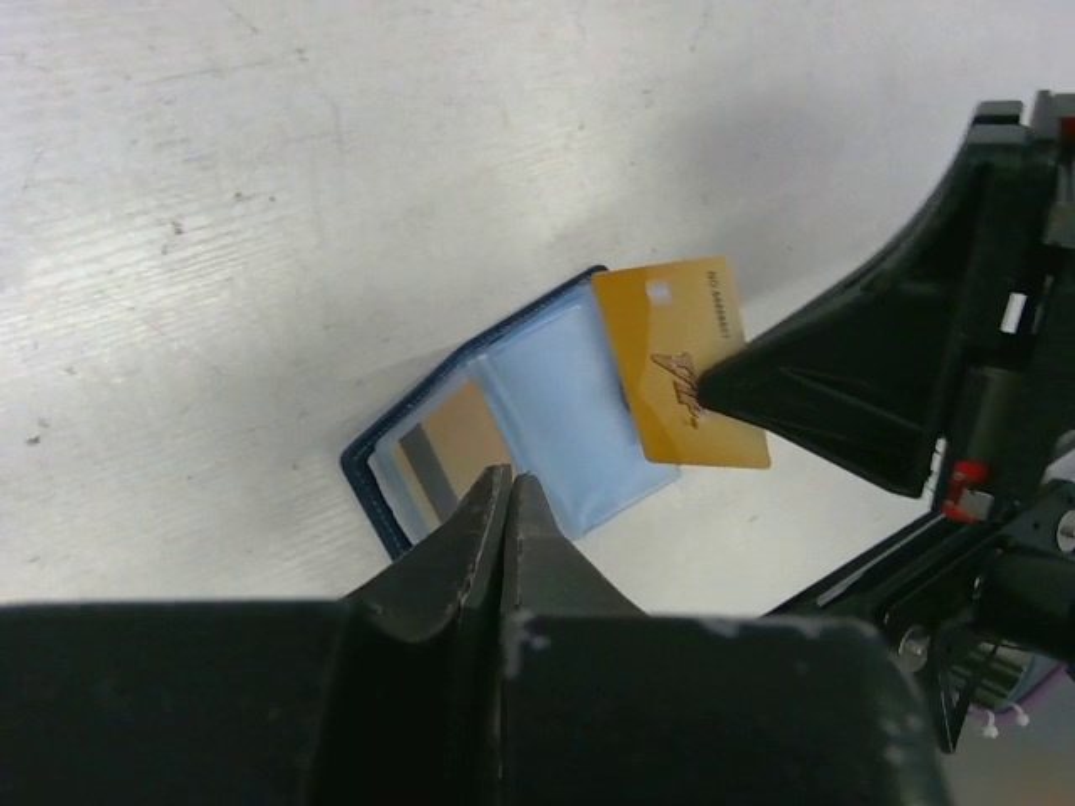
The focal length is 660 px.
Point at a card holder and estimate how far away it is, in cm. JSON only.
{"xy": [528, 395], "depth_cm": 28.2}
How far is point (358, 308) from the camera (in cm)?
25.6
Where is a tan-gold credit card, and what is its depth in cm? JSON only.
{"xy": [669, 314], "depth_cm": 23.5}
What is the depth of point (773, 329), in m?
0.223
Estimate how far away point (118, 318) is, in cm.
22.4
